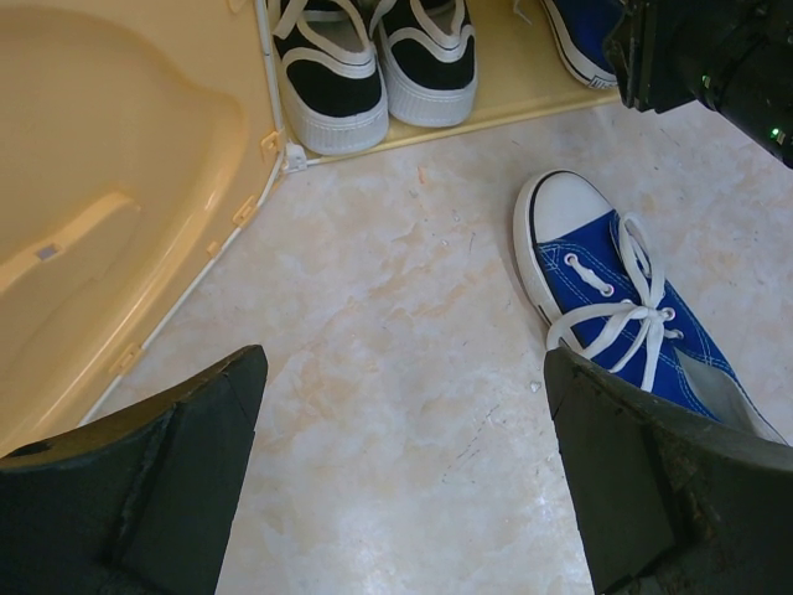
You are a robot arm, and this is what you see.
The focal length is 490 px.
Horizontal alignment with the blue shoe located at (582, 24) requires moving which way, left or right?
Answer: right
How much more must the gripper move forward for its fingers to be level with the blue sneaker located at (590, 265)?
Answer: approximately 16.5 cm
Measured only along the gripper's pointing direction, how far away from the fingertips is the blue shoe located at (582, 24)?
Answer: approximately 35.0 cm
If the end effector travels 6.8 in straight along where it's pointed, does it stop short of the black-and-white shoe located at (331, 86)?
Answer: yep
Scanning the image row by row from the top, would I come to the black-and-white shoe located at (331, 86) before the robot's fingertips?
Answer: yep
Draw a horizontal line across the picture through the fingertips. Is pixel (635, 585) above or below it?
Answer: below
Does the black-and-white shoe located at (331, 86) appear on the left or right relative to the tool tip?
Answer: left
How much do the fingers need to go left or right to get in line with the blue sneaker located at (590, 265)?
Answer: 13.4 cm right
